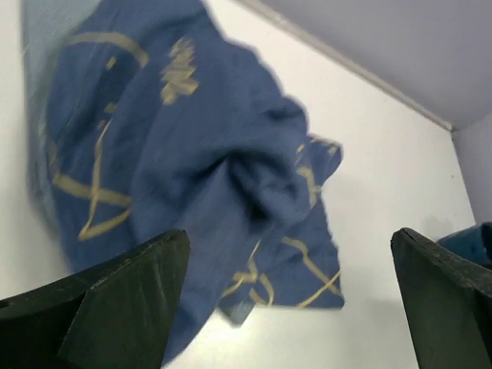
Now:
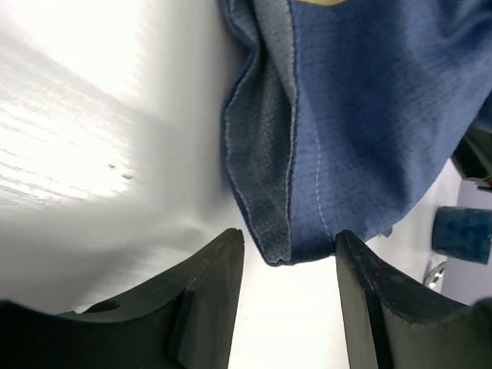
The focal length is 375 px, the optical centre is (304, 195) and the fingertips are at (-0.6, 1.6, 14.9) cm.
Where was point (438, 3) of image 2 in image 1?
[162, 199]
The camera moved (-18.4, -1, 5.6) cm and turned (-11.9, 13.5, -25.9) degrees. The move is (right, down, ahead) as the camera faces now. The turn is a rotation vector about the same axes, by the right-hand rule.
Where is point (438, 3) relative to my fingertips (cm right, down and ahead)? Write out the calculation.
Same point in image 1: (162, 199)
Lens distortion: small
Corrected for the turn = (162, 199) rotated by (11.9, -13.5, 25.9) degrees = (78, 22)
Shift in x = 78 − 438 = -360 px
Pixels from centre = 78 − 304 = -226 px
Depth = (focal length × move right − pixels from centre × move ahead) / shift = (375 × (-18.4) − (-226) × 5.6) / (-360) = (-6900 − (-1265.6)) / (-360) = -5634.4 / (-360) = 15.7 cm
Right of the camera = (x − centre x) × depth / focal length = (438 − 304) × 15.7 / 375 = 5.6 cm
Down from the camera = (y − centre y) × depth / focal length = (3 − 195) × 15.7 / 375 = -8.0 cm
Offset = (right, down, depth) − fingertips = (5.6, -8.0, 15.7) − (-0.6, 1.6, 14.9) = (6.2, -9.6, 0.8) cm
Would the fingertips close on that exact spot? no
